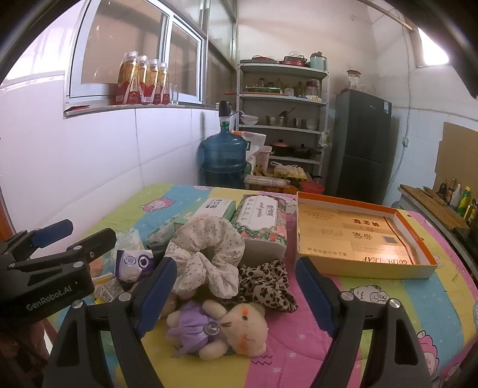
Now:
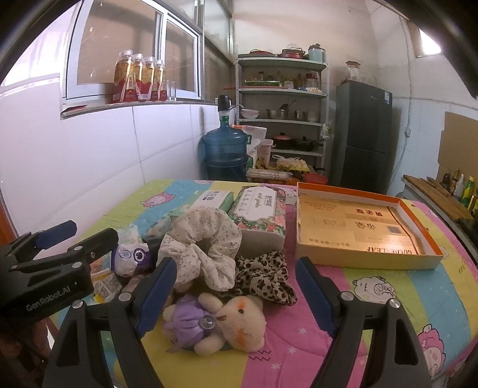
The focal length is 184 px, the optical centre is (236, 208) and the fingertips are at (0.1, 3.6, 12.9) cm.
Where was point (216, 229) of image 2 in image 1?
[220, 238]
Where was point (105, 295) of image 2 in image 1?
[107, 299]
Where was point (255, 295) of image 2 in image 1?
[258, 302]
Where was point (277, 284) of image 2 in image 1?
[279, 292]
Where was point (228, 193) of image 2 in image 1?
[230, 201]
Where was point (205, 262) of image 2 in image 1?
[210, 270]
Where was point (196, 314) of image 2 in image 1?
[201, 320]
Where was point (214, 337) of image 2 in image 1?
[218, 343]
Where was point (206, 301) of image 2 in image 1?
[210, 308]
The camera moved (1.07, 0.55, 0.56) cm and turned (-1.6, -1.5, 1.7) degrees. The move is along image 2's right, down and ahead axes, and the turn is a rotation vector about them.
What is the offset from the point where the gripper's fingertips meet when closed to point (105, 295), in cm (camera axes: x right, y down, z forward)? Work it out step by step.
Match in image 1: (107, 299)
Lens distortion: too large to triangulate
Depth ≈ 16.6 cm
Right of the camera ≈ -16.5 cm
Down from the camera ≈ 10.9 cm
Offset = (right, down, depth) − fingertips = (-16.5, 10.9, 16.6) − (0.1, 3.6, 12.9) = (-16.6, 7.3, 3.7) cm
Between the fingers? no
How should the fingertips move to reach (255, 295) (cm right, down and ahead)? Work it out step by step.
Match in image 1: (258, 302)
Lens distortion: large, but it has little effect on this depth
Without the rotation = (258, 302) rotated by (1.6, 1.5, -1.7) degrees = (265, 295)
Disparity in x = 265 − 255 = 10 px
Pixels from centre = 265 − 236 = 29 px
Depth = (focal length × move right − pixels from centre × move ahead) / disparity = (184 × 1.07 − 29 × 0.56) / 10 = (196.88 − 16.24) / 10 = 180.64 / 10 = 18.1 cm
Right of the camera ≈ 2.0 cm
Down from the camera ≈ 9.4 cm
Offset = (right, down, depth) − fingertips = (2.0, 9.4, 18.1) − (0.1, 3.6, 12.9) = (1.9, 5.8, 5.2) cm
Between the fingers? no
